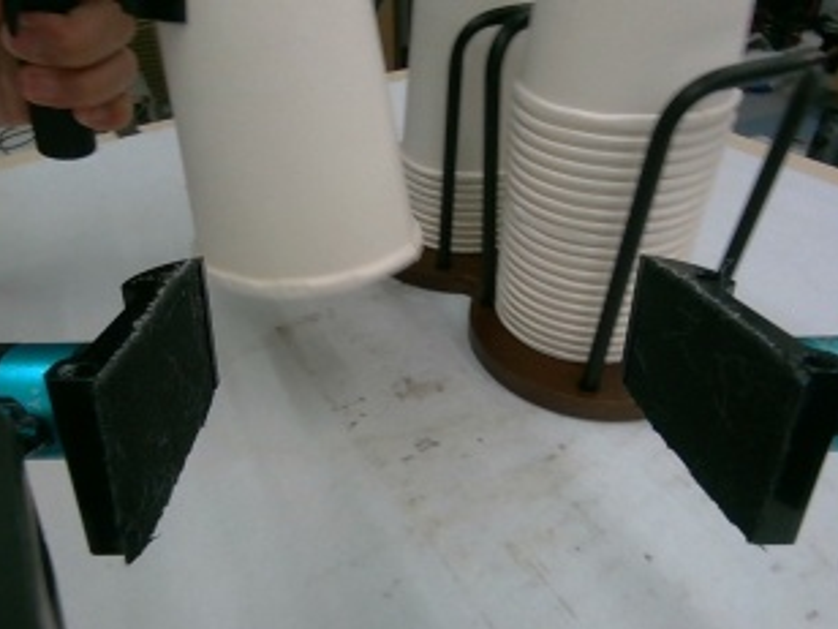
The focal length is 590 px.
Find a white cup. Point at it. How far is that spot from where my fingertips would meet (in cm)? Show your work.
Where the fingertips would meet: at (418, 360), depth ≈ 11.2 cm
White cup: at (306, 230), depth ≈ 16.4 cm
Ahead = object depth - fingertip depth = 16.4 - 11.2 = 5.2 cm
Right of the fingertips ≈ -2.7 cm
Down from the fingertips ≈ -3.3 cm
Straight-line distance = √(ahead² + right² + down²) = √(5.2² + (-2.7)² + (-3.3)²) = 6.7 cm
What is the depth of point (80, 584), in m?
0.189
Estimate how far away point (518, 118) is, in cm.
21.1
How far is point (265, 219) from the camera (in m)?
0.163
